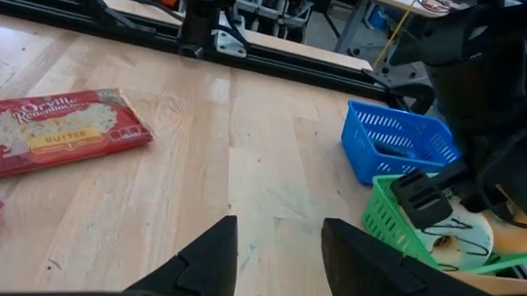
<question>from the fingertips, is the green basket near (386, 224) under 300 millimetres away
Reply YES or NO.</question>
<answer>YES</answer>
